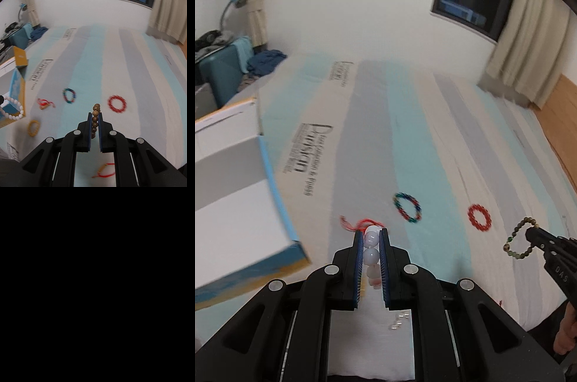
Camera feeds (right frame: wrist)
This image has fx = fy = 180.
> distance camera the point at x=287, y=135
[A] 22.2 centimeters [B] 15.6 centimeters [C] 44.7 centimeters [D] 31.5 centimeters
C
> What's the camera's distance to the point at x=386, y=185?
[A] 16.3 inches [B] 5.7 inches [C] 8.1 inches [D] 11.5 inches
A
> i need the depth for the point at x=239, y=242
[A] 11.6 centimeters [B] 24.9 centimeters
B
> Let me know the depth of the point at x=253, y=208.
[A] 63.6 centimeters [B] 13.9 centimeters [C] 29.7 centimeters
C
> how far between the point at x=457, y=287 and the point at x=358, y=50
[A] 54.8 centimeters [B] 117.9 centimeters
B
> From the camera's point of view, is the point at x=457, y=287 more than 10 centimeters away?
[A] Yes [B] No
B
